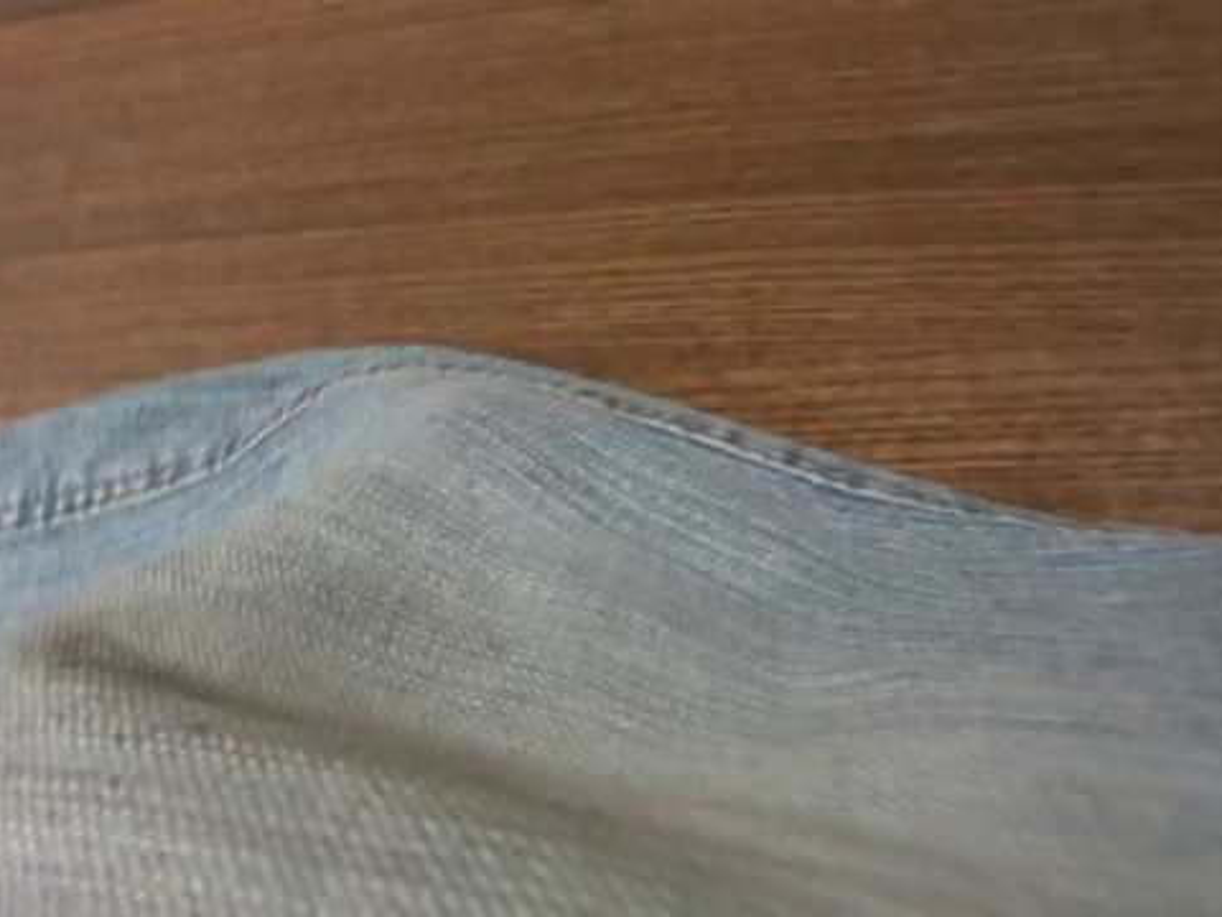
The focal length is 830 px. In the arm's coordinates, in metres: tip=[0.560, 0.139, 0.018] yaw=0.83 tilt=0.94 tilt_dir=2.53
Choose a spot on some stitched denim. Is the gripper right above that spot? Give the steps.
Stitched denim: pixel (400, 627)
Spot straight below the gripper: (523, 782)
Error right in the image ≈ -0.020 m
Error up in the image ≈ 0.023 m
Image right, in the arm's axes = (cos(yaw), sin(yaw)) = (cos(0.83), sin(0.83)) = (0.675, 0.738)
Image up, in the arm's axes = (-sin(yaw), cos(yaw)) = (-0.738, 0.675)
Move = error right × image right + error up × image up = -0.020 × (0.675, 0.738) + 0.023 × (-0.738, 0.675) = (-0.030, 0.001) m
New position = tip + move = (0.560, 0.139) + (-0.030, 0.001) = (0.530, 0.140) m
Distance to move = √((-0.030)² + 0.001²) = 0.030 m
Lined up (within 0.02 m)? 0.030 ≥ 0.02, so no
